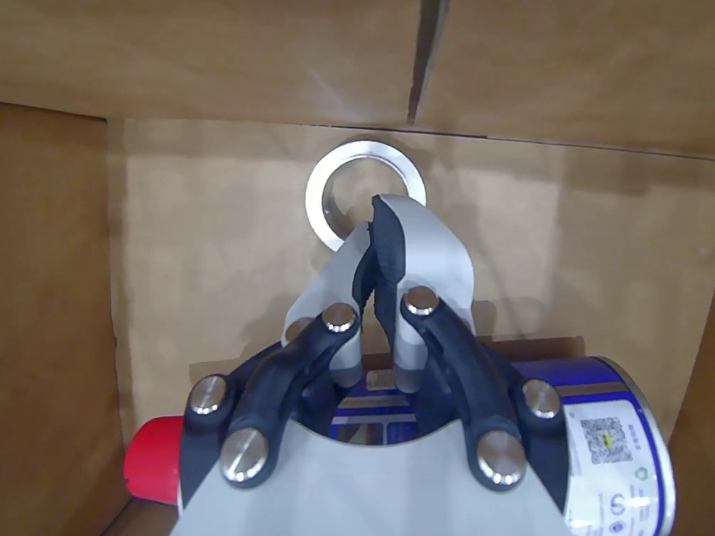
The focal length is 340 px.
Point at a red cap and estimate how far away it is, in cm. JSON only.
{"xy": [150, 461], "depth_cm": 13.0}
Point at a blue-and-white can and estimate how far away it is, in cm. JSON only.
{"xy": [611, 449], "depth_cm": 9.8}
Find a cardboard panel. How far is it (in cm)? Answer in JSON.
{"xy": [28, 250], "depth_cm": 12.5}
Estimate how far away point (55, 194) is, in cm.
13.5
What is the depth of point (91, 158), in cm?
15.0
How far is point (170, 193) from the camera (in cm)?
15.6
